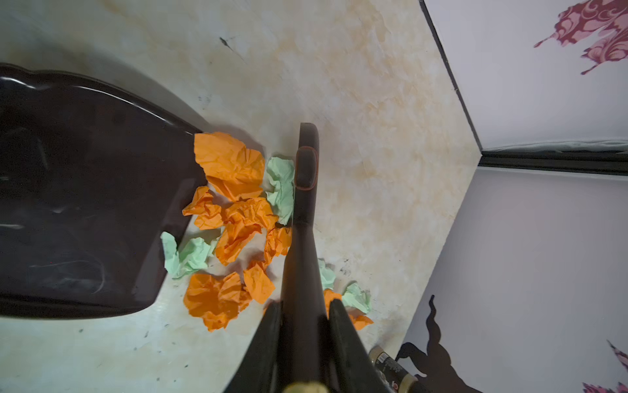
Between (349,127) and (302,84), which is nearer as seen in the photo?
(302,84)

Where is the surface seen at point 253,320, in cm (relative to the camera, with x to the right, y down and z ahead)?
(-6.5, 15.7, 27.7)

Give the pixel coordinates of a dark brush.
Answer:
[303,210]

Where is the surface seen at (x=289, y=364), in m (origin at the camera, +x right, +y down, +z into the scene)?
(-0.004, 0.048, 0.063)

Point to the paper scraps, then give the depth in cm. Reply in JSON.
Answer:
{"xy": [237, 218], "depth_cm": 23.9}

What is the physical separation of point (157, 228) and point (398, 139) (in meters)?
0.365

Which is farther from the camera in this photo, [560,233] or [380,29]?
[560,233]

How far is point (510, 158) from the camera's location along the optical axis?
0.555m

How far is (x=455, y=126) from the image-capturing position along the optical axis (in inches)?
18.59

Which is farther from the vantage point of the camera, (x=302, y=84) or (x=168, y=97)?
(x=302, y=84)

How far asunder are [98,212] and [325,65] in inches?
10.97

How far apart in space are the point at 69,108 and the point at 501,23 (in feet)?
1.942

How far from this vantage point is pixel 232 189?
23.0 cm

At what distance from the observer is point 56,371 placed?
7.32 inches

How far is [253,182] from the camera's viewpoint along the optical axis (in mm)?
245

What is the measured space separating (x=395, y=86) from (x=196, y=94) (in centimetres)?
29.9

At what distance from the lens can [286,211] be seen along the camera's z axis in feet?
0.884

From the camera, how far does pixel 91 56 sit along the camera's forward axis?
0.172 m

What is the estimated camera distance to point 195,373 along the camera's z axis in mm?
248
